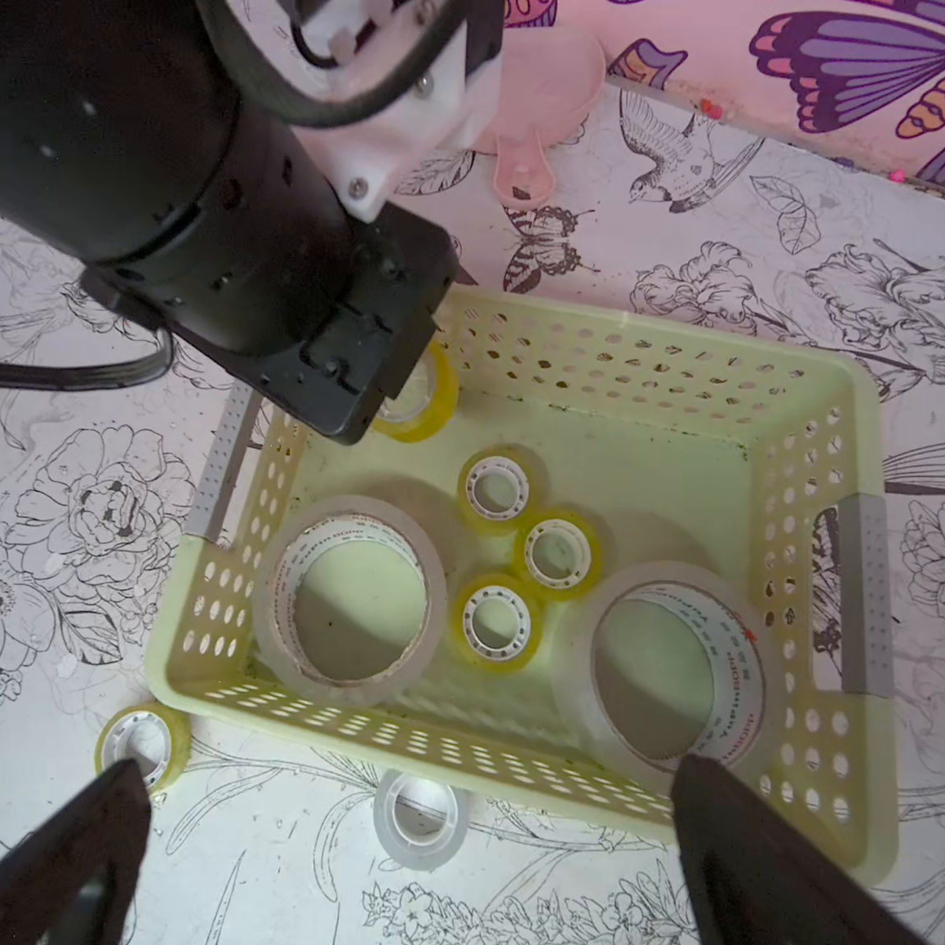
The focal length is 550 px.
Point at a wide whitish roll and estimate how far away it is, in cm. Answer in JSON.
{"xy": [351, 595], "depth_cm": 31.7}
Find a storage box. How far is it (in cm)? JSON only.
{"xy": [603, 352], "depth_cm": 30.1}
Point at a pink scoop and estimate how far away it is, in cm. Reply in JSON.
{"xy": [541, 95], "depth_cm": 42.0}
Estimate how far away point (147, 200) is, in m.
0.102
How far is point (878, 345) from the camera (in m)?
0.356
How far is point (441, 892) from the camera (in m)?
0.273
